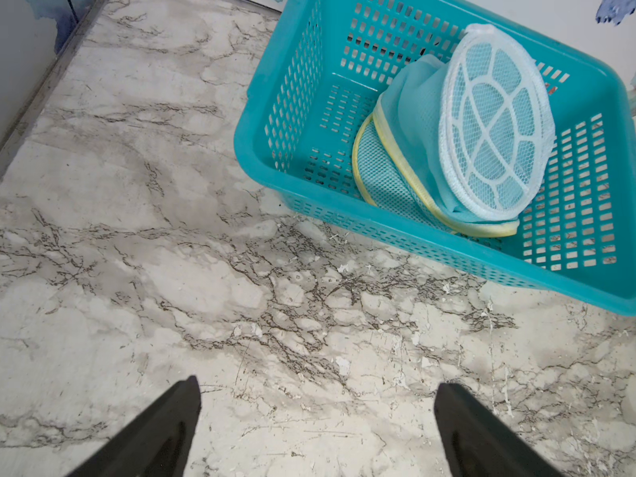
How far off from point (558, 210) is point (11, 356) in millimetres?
541

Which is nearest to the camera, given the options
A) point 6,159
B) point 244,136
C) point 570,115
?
point 244,136

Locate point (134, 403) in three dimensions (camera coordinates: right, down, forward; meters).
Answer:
(-0.154, 0.130, 0.221)

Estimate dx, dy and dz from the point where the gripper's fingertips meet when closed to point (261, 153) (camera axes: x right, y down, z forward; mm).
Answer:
(-44, -114, 116)

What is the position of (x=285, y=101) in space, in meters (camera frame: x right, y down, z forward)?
(-0.030, -0.115, 0.242)

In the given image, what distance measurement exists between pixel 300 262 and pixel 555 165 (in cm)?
31.8

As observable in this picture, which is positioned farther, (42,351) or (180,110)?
(180,110)

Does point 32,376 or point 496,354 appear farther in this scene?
point 496,354

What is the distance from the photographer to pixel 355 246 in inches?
11.67

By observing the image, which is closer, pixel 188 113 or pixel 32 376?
pixel 32 376

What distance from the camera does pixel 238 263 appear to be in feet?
0.880

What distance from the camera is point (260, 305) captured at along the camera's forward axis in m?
0.260

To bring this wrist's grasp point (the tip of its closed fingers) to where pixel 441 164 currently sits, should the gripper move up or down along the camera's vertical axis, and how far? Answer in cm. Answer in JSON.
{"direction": "up", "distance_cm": 11.3}

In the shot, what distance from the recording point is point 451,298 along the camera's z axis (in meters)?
0.298

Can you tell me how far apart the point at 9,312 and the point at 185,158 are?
19.5cm

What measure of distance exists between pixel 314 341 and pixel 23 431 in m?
0.238

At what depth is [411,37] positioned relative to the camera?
0.307 metres

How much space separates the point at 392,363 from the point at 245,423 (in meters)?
0.146

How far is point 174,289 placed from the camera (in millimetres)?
251

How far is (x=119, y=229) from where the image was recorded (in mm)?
259

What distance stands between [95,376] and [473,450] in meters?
0.280

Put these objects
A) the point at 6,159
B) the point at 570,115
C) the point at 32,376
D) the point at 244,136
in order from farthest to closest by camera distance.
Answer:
the point at 570,115 > the point at 6,159 > the point at 32,376 > the point at 244,136

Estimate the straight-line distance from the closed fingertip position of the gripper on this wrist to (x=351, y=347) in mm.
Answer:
180

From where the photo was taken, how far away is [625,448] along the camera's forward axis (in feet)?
0.923

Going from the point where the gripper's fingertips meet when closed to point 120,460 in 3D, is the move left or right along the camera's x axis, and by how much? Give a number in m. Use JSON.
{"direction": "left", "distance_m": 0.046}

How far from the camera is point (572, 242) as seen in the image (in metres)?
0.274

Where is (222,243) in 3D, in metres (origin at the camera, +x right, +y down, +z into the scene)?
(-0.097, 0.005, 0.272)
